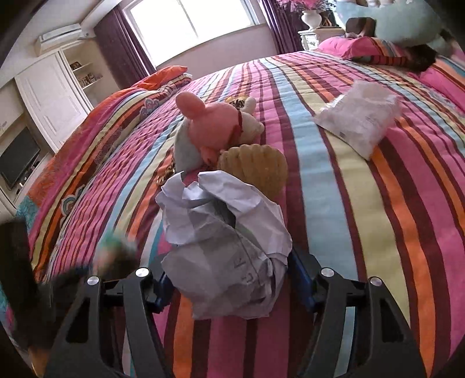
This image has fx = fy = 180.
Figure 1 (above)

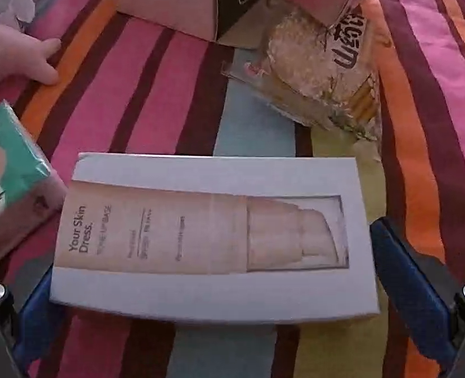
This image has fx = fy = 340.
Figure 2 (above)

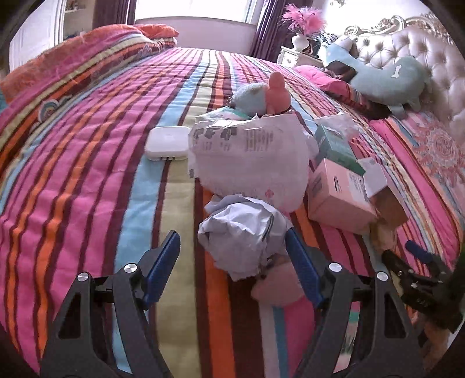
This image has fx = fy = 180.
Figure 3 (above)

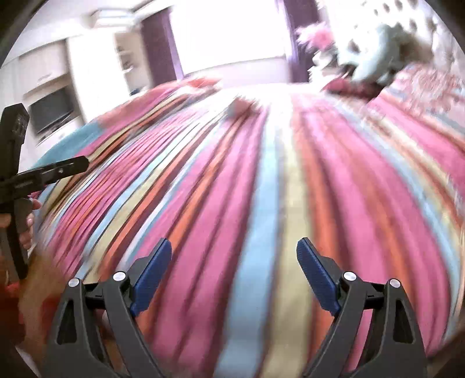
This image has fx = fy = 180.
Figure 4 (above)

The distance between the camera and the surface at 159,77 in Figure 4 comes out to 241.1 centimeters.
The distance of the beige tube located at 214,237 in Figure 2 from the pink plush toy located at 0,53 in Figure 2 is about 13.3 centimeters.
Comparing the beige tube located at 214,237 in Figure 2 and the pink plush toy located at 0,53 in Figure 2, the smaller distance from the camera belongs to the beige tube.
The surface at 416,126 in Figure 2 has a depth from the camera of 14.4 centimeters.
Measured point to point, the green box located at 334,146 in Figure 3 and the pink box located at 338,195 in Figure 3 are 10.1 centimeters apart.
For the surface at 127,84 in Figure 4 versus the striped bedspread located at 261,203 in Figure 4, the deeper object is the surface at 127,84 in Figure 4.
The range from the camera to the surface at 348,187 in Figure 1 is 13.8 centimeters.
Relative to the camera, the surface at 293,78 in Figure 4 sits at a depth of 212.2 centimeters.
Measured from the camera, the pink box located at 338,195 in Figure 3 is 15.7 centimeters away.
